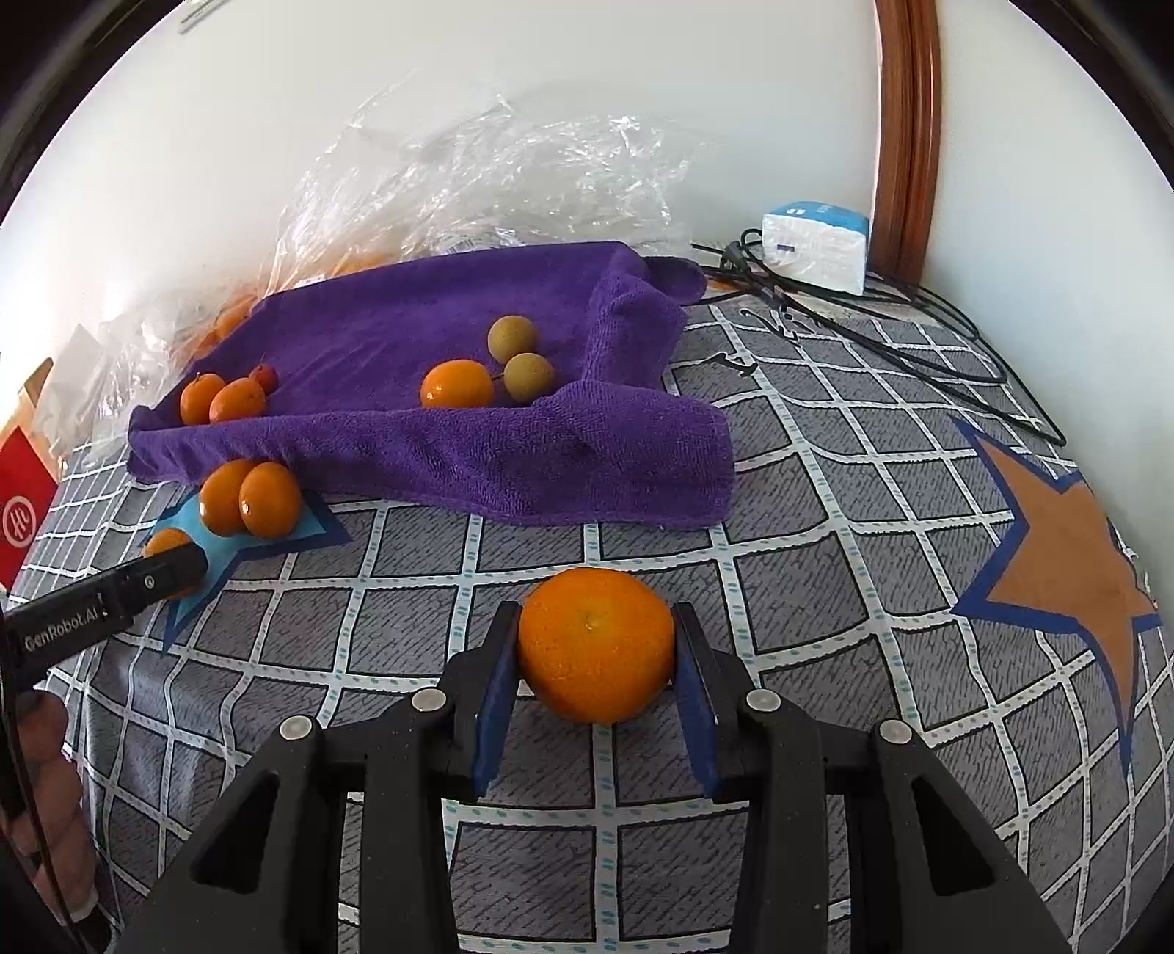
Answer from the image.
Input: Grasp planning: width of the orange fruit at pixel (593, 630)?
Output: The real-world width of the orange fruit at pixel (593, 630) is close to 1.4 inches.
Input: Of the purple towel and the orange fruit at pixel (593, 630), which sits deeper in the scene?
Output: Comparing the purple towel with the orange fruit at pixel (593, 630), the object at greater depth is the purple towel.
